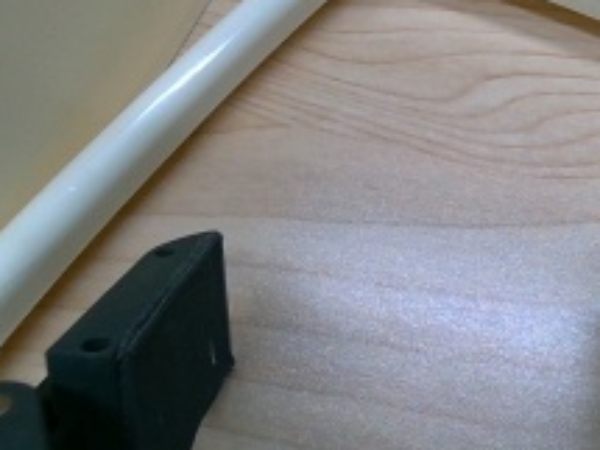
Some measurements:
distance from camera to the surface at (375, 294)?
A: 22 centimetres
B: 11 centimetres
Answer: B
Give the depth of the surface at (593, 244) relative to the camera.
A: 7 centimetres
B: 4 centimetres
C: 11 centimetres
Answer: C
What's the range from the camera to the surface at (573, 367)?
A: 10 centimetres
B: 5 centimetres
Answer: A
